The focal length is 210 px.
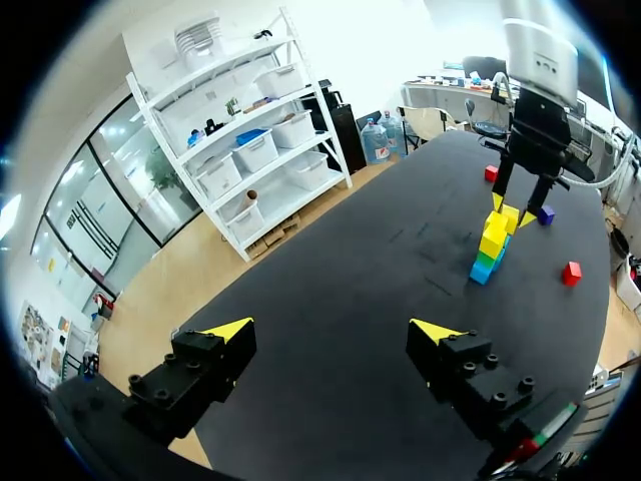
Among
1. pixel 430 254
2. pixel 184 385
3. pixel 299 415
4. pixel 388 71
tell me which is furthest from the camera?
pixel 388 71

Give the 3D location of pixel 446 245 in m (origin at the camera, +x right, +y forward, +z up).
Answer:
(0.209, 0.339, 0.000)

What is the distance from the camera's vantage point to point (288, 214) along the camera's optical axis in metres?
1.677

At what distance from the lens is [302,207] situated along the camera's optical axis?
1879 millimetres

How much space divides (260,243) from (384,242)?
144.5cm

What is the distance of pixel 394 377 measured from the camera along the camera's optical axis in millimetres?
228

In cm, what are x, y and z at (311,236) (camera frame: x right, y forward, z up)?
(-3.9, 46.1, 1.7)

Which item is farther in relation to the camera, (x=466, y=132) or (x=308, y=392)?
(x=466, y=132)

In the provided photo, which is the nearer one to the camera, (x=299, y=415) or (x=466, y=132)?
(x=299, y=415)

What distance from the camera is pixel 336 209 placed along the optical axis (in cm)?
50.3

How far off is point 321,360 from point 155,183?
10.162 feet

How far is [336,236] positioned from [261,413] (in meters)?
0.360

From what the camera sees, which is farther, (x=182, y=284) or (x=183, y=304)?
(x=182, y=284)

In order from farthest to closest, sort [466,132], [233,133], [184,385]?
1. [233,133]
2. [466,132]
3. [184,385]

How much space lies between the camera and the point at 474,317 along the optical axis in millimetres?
239

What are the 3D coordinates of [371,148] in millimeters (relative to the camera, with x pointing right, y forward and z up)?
(420, 1973, 981)

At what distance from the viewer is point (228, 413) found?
23.3cm

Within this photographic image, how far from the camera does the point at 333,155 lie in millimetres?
1752

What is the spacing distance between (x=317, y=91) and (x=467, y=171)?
132.0cm

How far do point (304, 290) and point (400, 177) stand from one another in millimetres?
378

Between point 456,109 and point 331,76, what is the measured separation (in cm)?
184.7

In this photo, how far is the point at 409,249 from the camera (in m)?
0.361

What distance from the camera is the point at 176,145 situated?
121.5 centimetres
